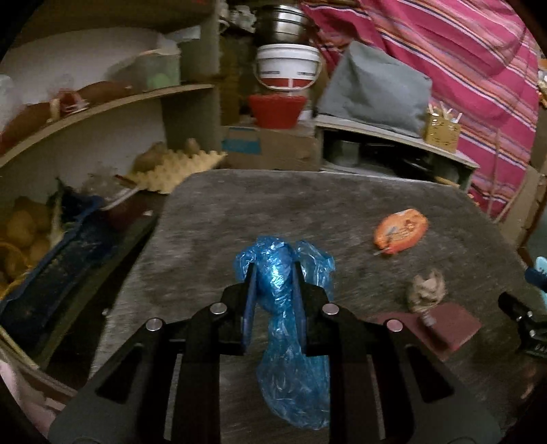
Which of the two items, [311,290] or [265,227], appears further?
[265,227]

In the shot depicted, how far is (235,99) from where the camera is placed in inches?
32.06

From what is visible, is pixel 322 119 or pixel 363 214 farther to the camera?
pixel 322 119

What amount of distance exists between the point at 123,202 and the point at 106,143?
0.912 ft

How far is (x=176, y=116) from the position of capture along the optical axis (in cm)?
70.0

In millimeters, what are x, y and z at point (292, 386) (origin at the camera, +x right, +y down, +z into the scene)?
(10, 93, 89)

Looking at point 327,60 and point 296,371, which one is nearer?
point 296,371

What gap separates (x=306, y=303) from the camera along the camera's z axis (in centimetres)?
8.0

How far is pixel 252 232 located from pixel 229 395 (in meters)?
0.210

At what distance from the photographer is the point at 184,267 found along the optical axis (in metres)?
0.236

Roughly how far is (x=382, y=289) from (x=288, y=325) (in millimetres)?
163

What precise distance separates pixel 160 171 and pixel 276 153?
40.3cm

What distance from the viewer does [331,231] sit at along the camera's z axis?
300mm

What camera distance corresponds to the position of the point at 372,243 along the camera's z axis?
0.280 metres

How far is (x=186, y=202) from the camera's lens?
0.353 metres

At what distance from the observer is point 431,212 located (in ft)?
1.125

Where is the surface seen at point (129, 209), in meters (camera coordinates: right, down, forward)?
(-0.354, -0.020, 0.431)

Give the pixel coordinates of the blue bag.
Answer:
(287, 307)
